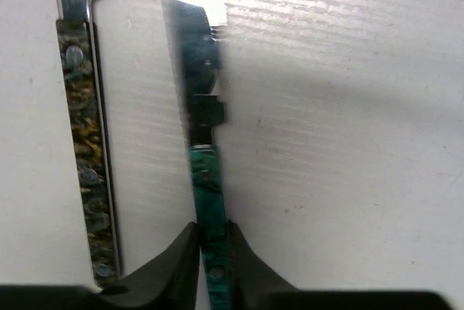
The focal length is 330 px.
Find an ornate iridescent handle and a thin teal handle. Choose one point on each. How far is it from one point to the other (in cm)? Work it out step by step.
Ornate iridescent handle: pixel (78, 51), depth ~ 11.8 cm
Thin teal handle: pixel (207, 192), depth ~ 13.8 cm
Difference across the image ~ 6.8 cm
Depth difference = 13.8 - 11.8 = 2.0 cm
Straight-line distance = sqrt(difference across the image**2 + depth difference**2) = sqrt(6.8**2 + 2.0**2) = 7.1 cm
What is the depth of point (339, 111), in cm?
12.7
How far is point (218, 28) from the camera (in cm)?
11.7
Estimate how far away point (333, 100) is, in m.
0.125
